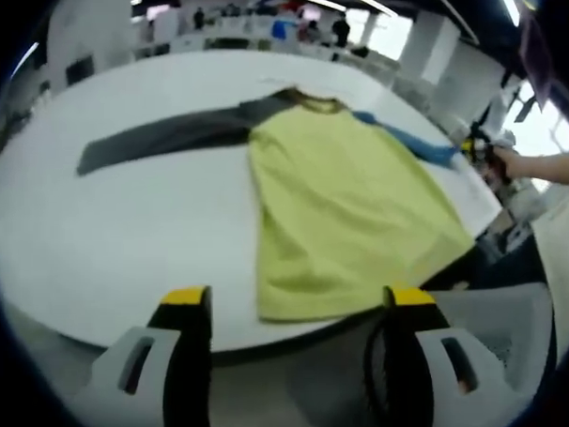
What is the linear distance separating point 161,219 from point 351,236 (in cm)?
20.3

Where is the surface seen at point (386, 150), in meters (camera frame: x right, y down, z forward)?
(0.200, -0.123, 0.343)

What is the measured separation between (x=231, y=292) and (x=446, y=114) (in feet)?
16.941

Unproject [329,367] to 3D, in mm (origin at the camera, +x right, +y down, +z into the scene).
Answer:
(35, 130, 128)

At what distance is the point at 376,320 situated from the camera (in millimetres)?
158

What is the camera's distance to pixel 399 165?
12.71 inches

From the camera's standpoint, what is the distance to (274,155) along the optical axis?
0.258 m

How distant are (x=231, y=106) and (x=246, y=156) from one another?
0.542ft

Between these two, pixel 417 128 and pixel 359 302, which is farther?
pixel 417 128

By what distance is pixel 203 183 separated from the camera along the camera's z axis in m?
0.218

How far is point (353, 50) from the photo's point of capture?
206.9cm

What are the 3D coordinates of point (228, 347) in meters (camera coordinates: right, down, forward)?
(-0.045, 0.105, 0.126)

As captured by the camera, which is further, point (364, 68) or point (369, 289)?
point (364, 68)

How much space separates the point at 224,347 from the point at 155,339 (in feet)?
0.279

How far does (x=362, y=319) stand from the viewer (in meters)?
0.157

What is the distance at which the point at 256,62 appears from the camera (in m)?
0.618

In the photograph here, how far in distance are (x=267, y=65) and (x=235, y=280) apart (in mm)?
761

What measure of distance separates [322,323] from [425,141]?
600 millimetres

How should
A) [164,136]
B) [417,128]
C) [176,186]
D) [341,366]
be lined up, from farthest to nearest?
[417,128], [164,136], [176,186], [341,366]

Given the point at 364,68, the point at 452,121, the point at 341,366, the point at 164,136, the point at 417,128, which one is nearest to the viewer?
the point at 341,366

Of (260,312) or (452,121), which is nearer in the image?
(260,312)

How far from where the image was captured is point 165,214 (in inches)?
7.27

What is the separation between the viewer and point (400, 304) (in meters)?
0.085
